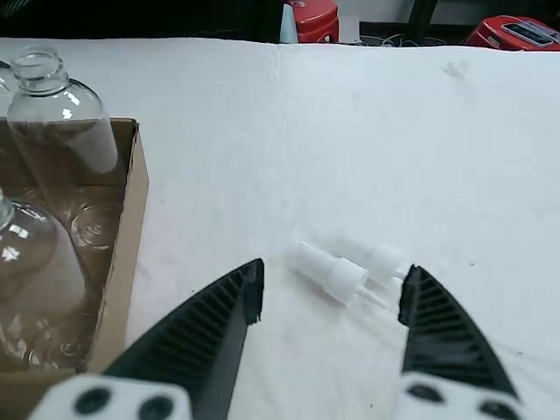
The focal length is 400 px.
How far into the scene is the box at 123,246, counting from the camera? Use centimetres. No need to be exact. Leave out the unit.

20

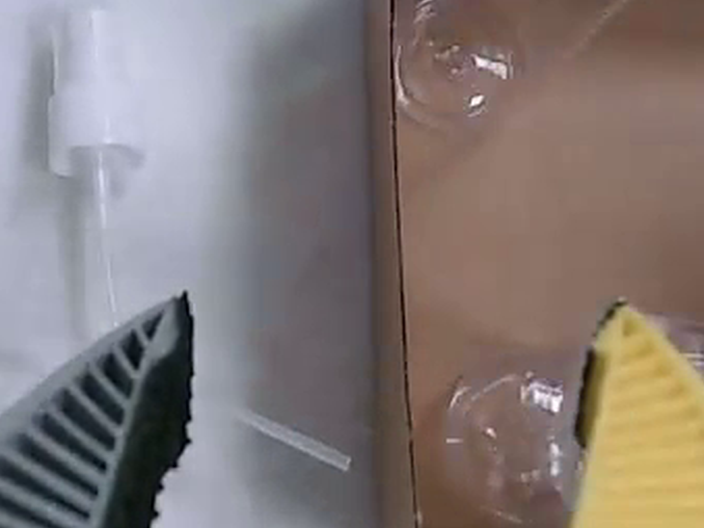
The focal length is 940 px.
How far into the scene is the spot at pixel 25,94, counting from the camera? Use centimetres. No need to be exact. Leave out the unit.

22

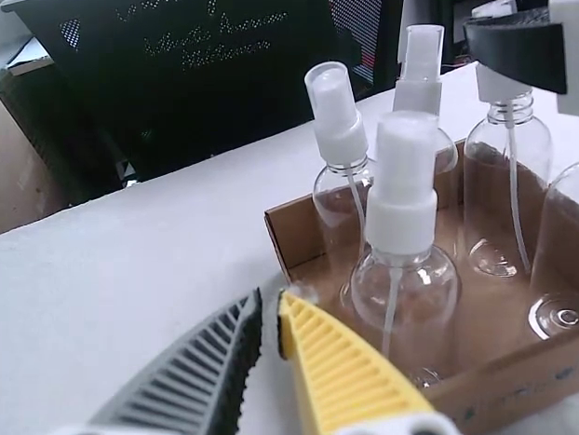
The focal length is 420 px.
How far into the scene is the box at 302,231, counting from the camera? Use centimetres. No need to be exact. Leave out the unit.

25

